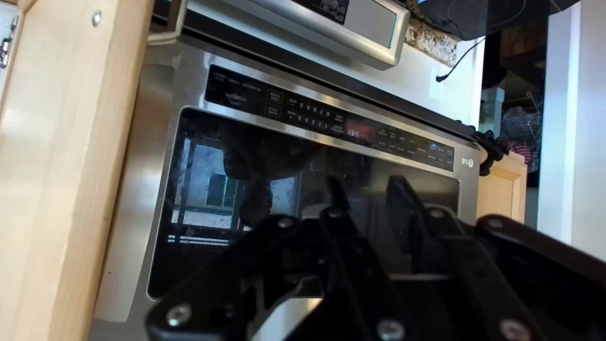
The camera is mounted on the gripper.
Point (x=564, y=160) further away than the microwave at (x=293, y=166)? yes
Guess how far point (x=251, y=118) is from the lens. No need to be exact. about 47 cm
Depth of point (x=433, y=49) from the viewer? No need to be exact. about 131 cm
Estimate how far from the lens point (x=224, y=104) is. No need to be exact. about 45 cm
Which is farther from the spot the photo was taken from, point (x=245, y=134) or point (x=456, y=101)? point (x=456, y=101)
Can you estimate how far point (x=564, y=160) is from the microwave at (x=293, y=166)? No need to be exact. about 206 cm
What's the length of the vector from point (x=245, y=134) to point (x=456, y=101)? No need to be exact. about 116 cm
